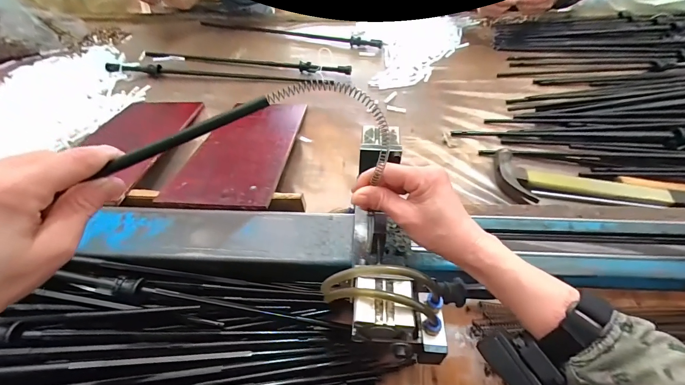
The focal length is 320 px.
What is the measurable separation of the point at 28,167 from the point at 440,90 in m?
0.75

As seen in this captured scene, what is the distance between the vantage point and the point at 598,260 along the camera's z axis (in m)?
0.39

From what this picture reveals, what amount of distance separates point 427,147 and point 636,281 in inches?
14.62

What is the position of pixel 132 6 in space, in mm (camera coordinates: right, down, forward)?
(-815, -722, 1252)

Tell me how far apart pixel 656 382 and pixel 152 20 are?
1302 millimetres

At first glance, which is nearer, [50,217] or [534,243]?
[50,217]

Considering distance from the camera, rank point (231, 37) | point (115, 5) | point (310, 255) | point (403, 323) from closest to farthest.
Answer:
1. point (403, 323)
2. point (310, 255)
3. point (231, 37)
4. point (115, 5)

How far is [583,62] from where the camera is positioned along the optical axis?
0.83 metres

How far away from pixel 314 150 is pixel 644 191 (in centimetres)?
58.3

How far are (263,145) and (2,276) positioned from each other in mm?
440

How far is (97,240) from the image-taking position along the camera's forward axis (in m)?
0.41

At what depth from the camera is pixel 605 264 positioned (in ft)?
1.28

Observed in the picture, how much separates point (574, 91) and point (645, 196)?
12.33 inches

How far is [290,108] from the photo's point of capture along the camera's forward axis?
28.72 inches

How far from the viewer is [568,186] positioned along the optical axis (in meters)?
0.57

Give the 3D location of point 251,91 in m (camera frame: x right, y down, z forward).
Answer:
(-0.221, -0.245, 0.780)

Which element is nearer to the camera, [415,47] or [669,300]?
[669,300]

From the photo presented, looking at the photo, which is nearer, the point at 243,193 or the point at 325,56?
the point at 243,193

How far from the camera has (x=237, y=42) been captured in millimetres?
933

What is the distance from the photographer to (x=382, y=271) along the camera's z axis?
0.30 metres

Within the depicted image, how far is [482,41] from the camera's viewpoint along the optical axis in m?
0.90

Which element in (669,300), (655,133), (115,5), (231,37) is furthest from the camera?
(115,5)

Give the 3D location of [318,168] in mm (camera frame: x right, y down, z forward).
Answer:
(-46, -46, 617)
